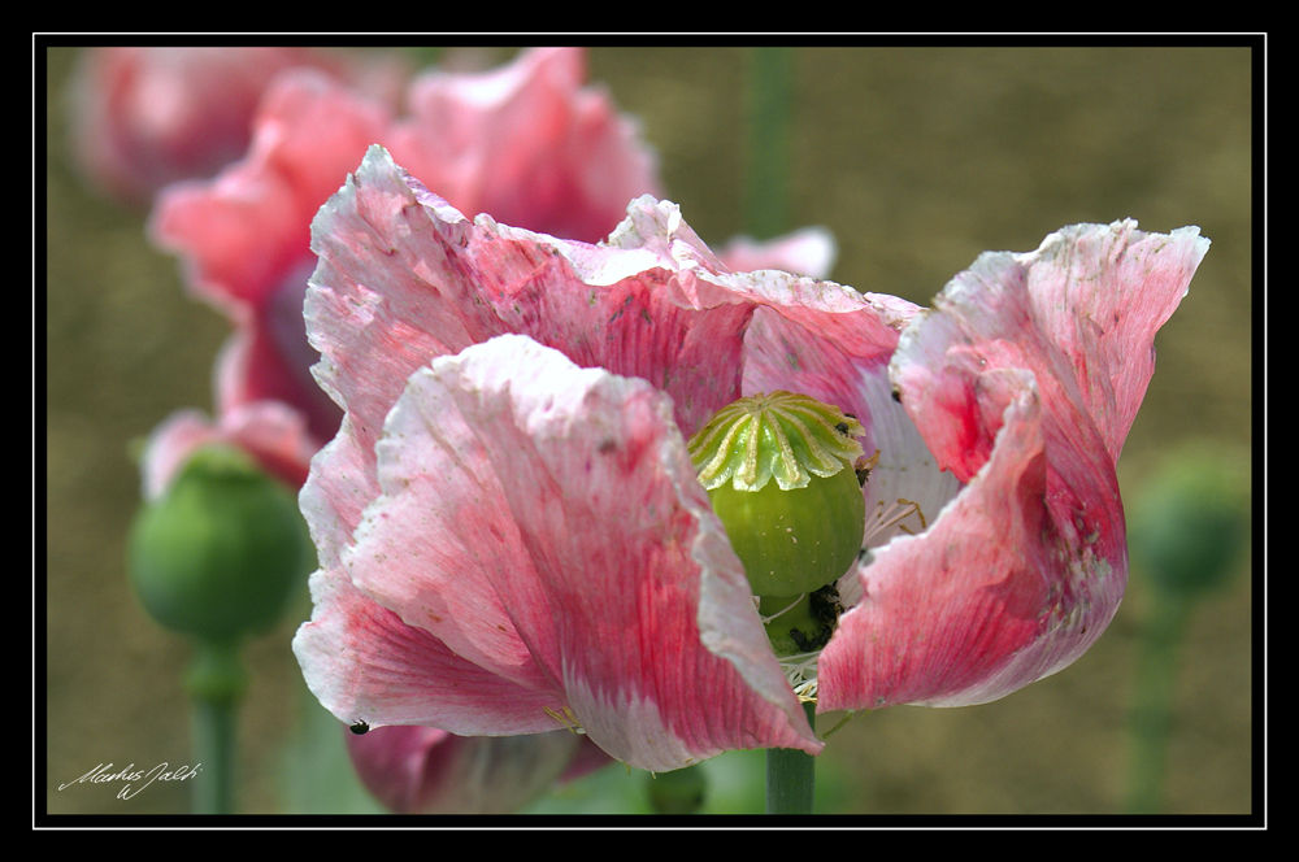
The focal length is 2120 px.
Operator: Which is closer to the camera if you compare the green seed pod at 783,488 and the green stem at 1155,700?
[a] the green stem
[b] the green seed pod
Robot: [b]
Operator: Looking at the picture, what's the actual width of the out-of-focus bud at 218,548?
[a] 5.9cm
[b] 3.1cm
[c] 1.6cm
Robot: [b]
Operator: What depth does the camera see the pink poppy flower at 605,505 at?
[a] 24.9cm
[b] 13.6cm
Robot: [a]
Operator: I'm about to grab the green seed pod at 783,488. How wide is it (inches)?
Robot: 0.8in
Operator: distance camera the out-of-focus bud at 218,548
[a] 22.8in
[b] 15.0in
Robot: [b]
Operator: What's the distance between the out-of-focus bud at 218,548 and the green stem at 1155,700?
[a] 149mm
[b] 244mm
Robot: [b]
